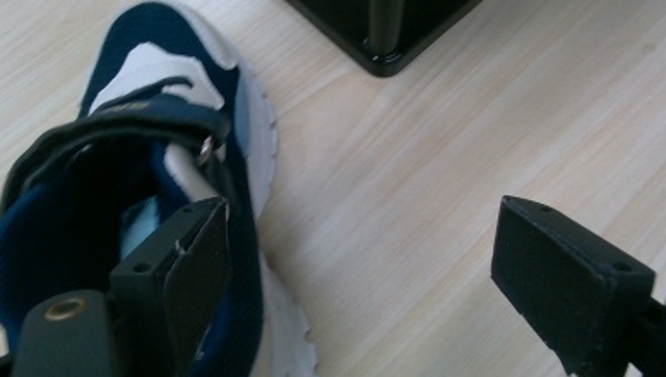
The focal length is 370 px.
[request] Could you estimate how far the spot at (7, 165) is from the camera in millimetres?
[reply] 209 millimetres
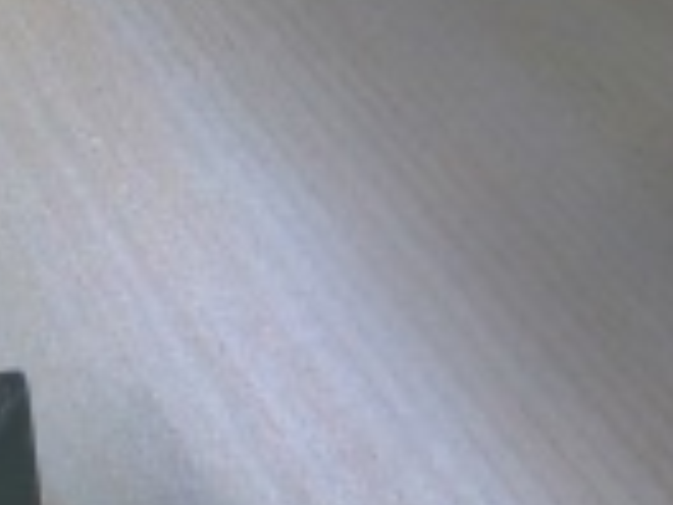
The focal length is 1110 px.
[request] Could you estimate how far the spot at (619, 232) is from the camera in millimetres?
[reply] 121 millimetres
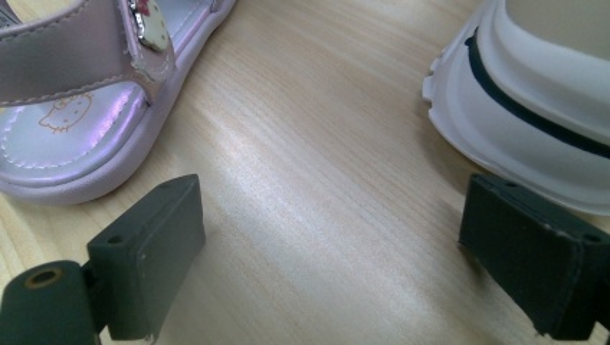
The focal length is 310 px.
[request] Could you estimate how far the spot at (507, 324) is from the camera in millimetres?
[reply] 87 millimetres
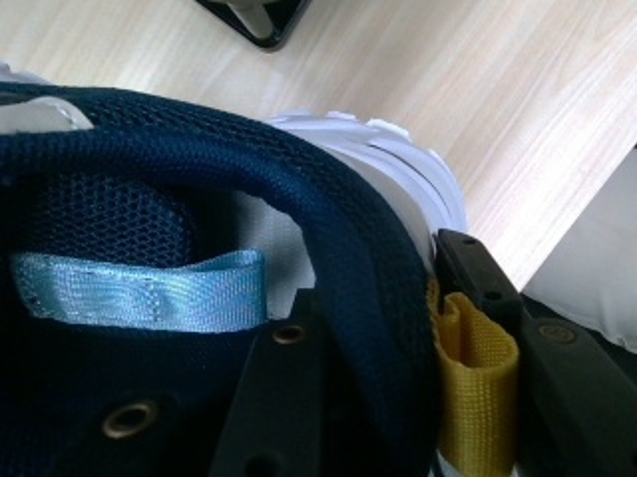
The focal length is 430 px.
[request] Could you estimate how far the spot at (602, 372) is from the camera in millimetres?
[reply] 59 millimetres
